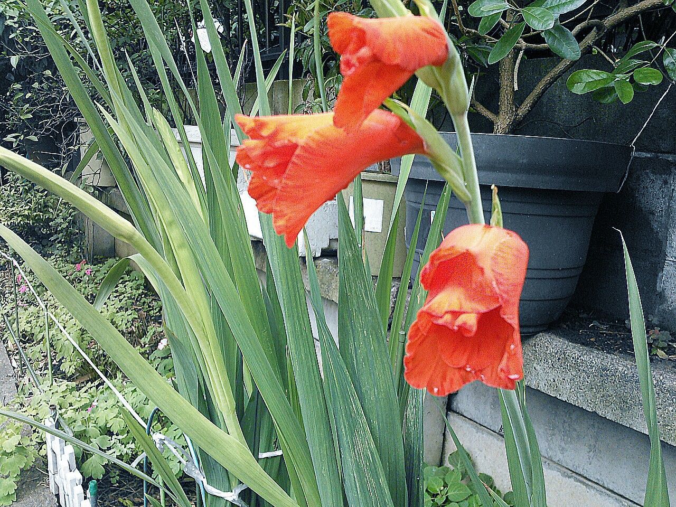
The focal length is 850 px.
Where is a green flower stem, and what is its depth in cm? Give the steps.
Pixel: (469, 169)
Edges: (460, 115), (478, 223)
Span in the image = sqrt((478 - 460)**2 + (223 - 115)**2) = 109 px
True span ~ 6.2 cm
Distance = focal length * true span / span in the image = 850 * 6.2 / 109 = 48.3 cm
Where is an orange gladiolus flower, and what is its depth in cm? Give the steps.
Pixel: (313, 161)
Edges: (251, 180), (413, 130)
Span in the image = sqrt((413 - 251)**2 + (180 - 130)**2) = 170 px
True span ~ 9.6 cm
Distance = focal length * true span / span in the image = 850 * 9.6 / 170 = 48.0 cm
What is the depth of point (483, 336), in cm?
47.5
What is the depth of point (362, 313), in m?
0.669
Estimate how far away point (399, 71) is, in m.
0.443
